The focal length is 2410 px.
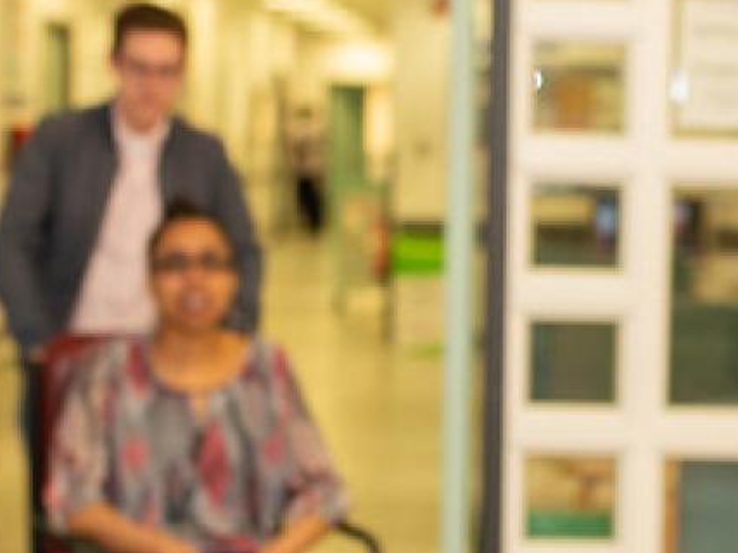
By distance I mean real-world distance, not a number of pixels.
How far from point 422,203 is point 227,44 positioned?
347 inches

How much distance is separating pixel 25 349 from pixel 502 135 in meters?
1.07

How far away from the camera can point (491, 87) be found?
16.7 feet

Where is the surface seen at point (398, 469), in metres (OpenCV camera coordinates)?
(0.12, 0.80, 10.02)

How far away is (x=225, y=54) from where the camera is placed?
846 inches

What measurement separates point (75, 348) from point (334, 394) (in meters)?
7.90

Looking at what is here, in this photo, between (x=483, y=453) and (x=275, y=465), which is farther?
(x=483, y=453)

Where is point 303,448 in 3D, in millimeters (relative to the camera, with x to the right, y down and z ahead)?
(-118, 312, 4408)

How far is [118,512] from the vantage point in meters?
4.34

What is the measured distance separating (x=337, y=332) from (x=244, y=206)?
10514mm

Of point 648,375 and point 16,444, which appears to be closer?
point 648,375

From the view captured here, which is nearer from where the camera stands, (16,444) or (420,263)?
(16,444)

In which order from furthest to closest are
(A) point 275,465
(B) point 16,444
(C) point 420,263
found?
(C) point 420,263, (B) point 16,444, (A) point 275,465

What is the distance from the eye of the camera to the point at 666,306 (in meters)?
5.11

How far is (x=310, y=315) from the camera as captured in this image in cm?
1713

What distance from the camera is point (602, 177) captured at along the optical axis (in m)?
5.10

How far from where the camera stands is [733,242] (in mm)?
5095

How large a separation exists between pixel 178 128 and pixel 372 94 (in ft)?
77.3

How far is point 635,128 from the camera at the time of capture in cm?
508

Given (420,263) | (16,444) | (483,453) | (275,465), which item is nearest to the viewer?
(275,465)

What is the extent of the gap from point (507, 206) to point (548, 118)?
0.21m

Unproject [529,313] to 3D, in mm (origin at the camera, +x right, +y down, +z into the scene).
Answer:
(341, 79, 5131)

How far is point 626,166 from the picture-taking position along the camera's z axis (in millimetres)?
5082
